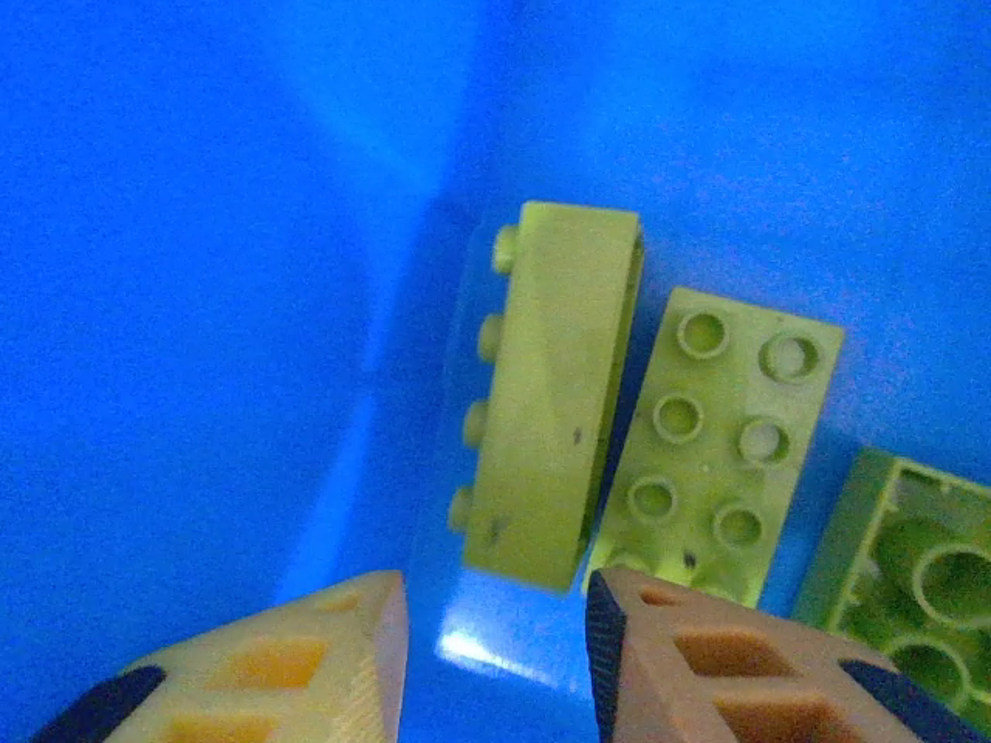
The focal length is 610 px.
### Could you estimate how far the flat lime-green eight-stud brick is from the camera?
0.112m

### Identify whether the flat lime-green eight-stud brick is left or right of the gripper in the image.
right

### How much up-down offset separates the flat lime-green eight-stud brick from the TCP's approach line in the tool frame?
up: 0.010m

